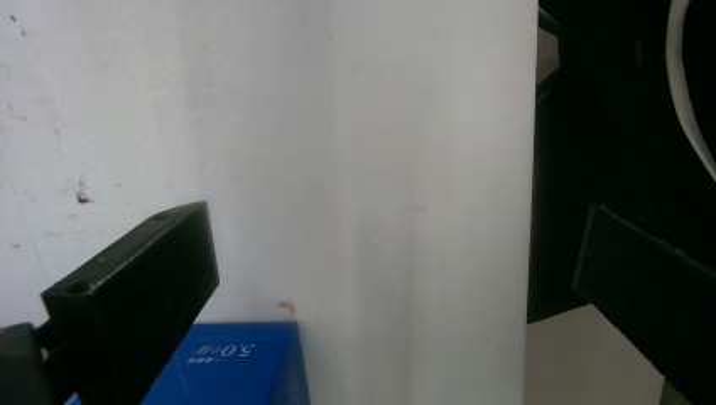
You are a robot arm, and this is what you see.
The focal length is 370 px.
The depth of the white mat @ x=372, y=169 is 0.202 metres.
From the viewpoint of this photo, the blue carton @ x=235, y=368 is 0.190 metres away.
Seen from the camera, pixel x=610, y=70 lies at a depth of 0.292 metres.
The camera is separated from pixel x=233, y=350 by 0.204 metres.
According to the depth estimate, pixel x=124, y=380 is 0.062 metres from the camera.
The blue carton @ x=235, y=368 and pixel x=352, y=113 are 0.147 metres apart.
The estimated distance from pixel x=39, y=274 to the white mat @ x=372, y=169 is 0.219 metres.
